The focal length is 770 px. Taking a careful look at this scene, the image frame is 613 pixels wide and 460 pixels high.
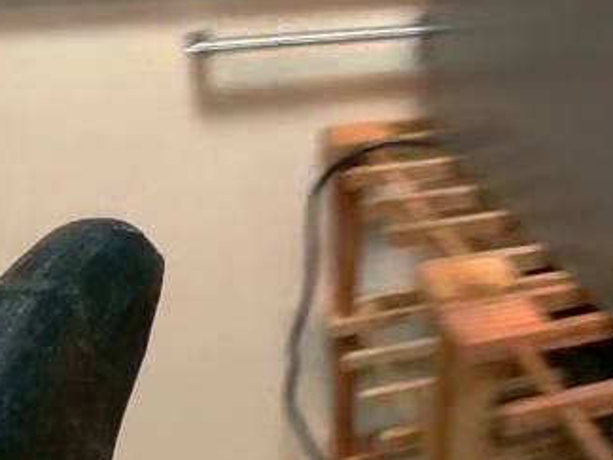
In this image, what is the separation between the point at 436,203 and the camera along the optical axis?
1.713 feet

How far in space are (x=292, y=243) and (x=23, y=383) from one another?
62.6cm

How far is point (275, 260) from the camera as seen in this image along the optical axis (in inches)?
27.44

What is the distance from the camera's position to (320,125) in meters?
0.638

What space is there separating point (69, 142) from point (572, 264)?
39.1 centimetres

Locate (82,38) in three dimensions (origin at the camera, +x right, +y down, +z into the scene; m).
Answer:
(-0.167, -0.142, 0.559)

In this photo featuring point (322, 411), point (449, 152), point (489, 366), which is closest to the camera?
point (489, 366)

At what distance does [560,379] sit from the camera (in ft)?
1.325

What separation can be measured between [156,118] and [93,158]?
0.194 ft

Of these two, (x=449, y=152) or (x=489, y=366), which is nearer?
(x=489, y=366)

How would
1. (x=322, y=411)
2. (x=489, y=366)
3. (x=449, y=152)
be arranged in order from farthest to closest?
(x=322, y=411) > (x=449, y=152) > (x=489, y=366)

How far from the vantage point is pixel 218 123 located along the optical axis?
2.023 ft

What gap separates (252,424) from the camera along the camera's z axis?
2.633ft

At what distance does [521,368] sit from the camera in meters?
0.397

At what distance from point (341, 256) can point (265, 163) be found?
10.9 centimetres

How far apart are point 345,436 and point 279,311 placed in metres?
0.165

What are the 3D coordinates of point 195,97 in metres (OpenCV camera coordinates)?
(-0.089, -0.106, 0.600)

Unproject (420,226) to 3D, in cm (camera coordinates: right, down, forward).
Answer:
(7.4, -0.3, 49.6)

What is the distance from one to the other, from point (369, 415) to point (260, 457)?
131 millimetres

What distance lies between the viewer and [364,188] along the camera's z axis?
581 mm

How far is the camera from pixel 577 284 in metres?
0.398

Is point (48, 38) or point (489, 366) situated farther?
point (48, 38)

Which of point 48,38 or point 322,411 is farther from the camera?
point 322,411
